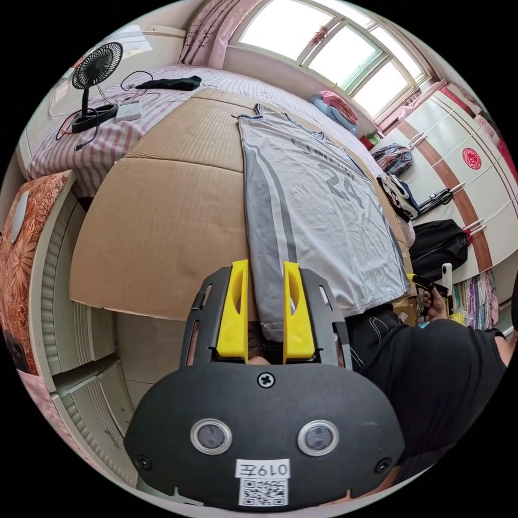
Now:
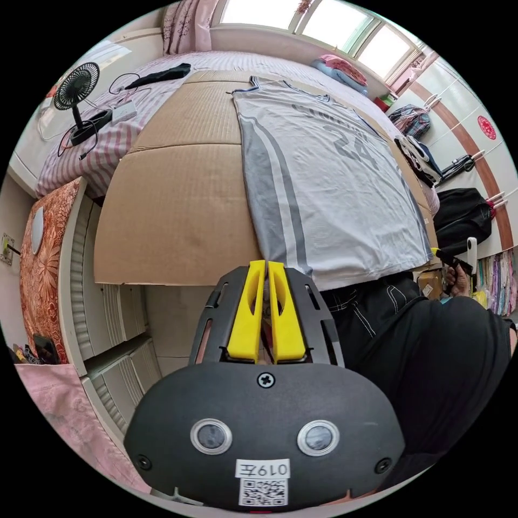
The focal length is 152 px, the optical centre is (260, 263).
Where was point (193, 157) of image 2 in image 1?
[193, 177]
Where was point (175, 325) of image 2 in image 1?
[146, 348]
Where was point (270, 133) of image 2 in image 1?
[270, 165]
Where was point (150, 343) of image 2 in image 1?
[119, 365]
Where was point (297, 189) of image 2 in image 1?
[294, 225]
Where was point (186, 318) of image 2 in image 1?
[158, 342]
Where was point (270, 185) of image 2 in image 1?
[269, 219]
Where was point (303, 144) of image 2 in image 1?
[300, 180]
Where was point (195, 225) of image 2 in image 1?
[191, 253]
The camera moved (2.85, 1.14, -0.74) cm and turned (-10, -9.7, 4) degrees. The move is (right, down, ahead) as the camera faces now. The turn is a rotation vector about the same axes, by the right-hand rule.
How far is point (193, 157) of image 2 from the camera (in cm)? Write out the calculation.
Match in image 1: (193, 177)
Lens distortion: too large to triangulate
Estimated depth ~ 19.5 cm
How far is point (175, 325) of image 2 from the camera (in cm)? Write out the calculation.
Match in image 1: (146, 348)
Lens distortion: too large to triangulate
Estimated depth ~ 69.3 cm
